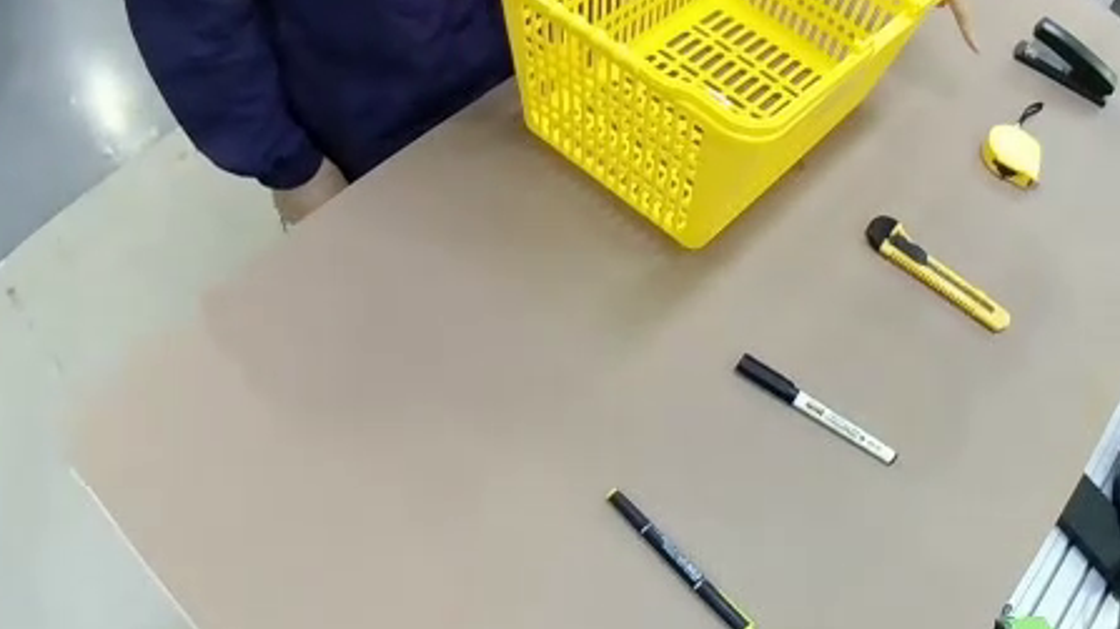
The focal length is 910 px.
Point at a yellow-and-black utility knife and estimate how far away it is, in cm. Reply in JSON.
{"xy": [888, 234], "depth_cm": 75.2}
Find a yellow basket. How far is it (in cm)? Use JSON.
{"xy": [710, 3], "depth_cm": 85.0}
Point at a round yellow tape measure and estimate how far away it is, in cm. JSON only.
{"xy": [1011, 151], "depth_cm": 82.2}
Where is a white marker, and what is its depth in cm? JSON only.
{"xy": [760, 372], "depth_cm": 67.0}
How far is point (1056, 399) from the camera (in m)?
0.719
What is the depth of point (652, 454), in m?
0.631
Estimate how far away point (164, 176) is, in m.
1.705
